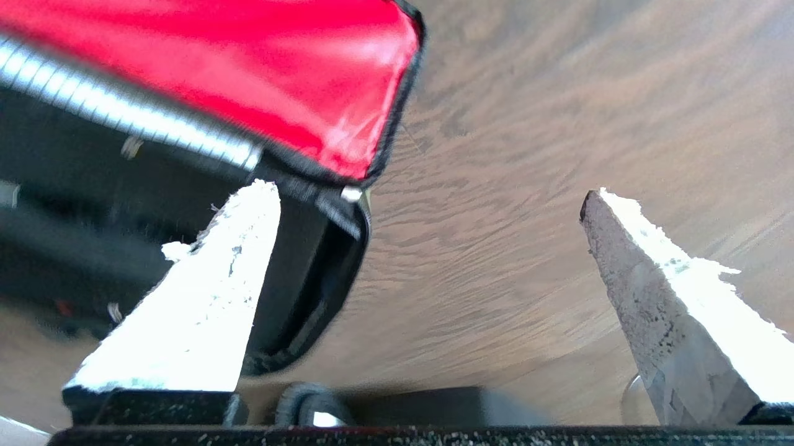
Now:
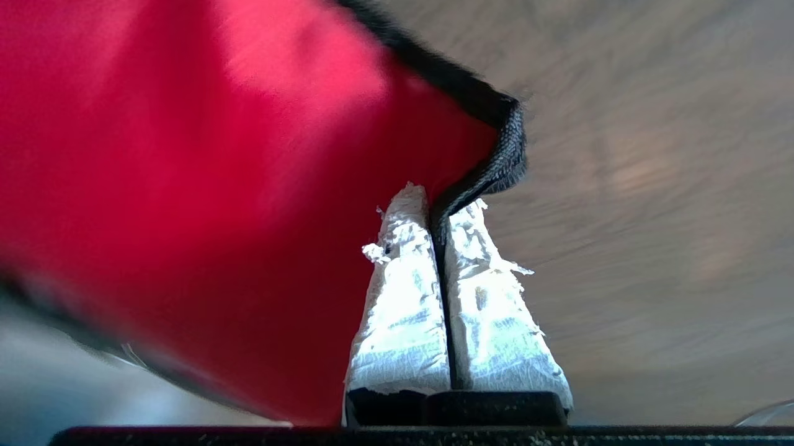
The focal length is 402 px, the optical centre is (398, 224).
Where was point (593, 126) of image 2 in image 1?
[504, 122]
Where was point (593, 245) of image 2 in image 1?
[511, 225]
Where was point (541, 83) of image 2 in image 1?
[467, 89]
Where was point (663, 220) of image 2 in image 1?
[557, 200]
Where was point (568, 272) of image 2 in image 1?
[494, 251]
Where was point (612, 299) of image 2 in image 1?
[529, 277]
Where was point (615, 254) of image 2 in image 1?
[527, 232]
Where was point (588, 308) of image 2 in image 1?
[511, 288]
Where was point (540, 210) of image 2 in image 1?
[470, 193]
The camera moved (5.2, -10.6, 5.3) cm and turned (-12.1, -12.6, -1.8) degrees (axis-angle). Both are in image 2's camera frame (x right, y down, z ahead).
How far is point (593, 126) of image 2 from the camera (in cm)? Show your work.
In image 1: (504, 122)
Lens distortion: small
Corrected for the turn = (504, 122) rotated by (12.1, 12.6, 1.8) degrees = (626, 15)
Parallax in y = 15 - 126 = -111 px
Pixels from centre = 15 - 224 = -209 px
Depth = (focal length · move down - pixels from centre · move ahead) / parallax = (402 · (-10.6) - (-209) · 5.3) / (-111) = (-4261.2 - (-1107.7)) / (-111) = -3153.5 / (-111) = 28.4 cm
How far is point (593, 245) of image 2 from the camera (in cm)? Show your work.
In image 1: (511, 225)
Lens distortion: small
Corrected for the turn = (511, 225) rotated by (12.1, 12.6, 1.8) degrees = (620, 140)
Parallax in y = 140 - 245 = -105 px
Pixels from centre = 140 - 224 = -84 px
Depth = (focal length · move down - pixels from centre · move ahead) / parallax = (402 · (-10.6) - (-84) · 5.3) / (-105) = (-4261.2 - (-445.2)) / (-105) = -3816 / (-105) = 36.3 cm
